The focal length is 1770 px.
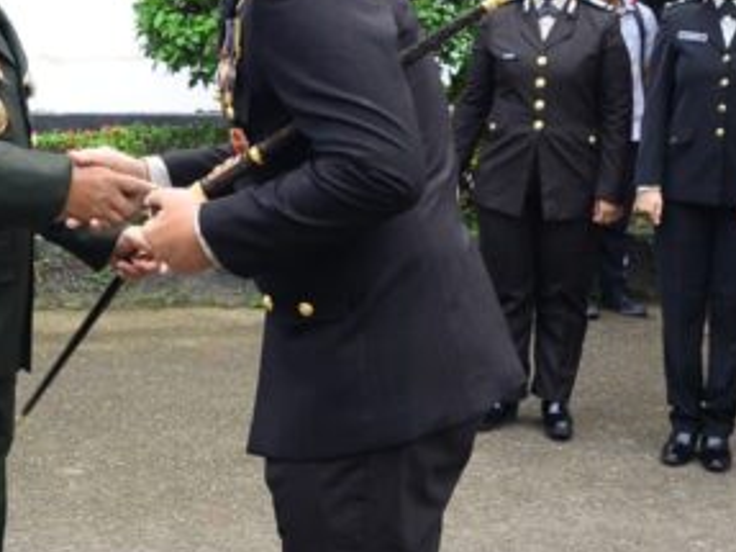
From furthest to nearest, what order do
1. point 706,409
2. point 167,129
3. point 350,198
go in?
1. point 167,129
2. point 706,409
3. point 350,198

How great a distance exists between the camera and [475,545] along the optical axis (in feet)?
17.8

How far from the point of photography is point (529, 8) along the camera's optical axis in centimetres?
705

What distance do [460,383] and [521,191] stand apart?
4001 mm

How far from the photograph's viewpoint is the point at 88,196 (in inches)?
122

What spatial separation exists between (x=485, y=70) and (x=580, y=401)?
145 cm

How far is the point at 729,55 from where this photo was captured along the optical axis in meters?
6.57

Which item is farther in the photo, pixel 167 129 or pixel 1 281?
pixel 167 129

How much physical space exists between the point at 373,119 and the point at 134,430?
414 cm

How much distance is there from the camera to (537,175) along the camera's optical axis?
6.87 metres

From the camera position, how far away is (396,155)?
263 centimetres

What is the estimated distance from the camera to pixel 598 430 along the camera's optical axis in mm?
6999

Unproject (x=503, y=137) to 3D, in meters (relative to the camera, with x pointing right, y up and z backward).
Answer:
(0.52, 0.54, -6.92)

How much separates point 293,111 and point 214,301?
6.37 m

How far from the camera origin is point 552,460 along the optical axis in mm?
6488

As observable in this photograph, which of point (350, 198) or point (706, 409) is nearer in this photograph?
point (350, 198)

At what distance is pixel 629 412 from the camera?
7324 mm

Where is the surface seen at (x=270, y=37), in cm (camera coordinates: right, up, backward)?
(-15, 36, -269)

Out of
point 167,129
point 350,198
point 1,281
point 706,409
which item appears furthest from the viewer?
point 167,129

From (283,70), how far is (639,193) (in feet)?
13.6

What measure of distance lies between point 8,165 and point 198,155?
2.24ft

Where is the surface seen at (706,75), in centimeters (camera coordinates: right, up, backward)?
(123, 73, -661)

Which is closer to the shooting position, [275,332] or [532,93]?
[275,332]
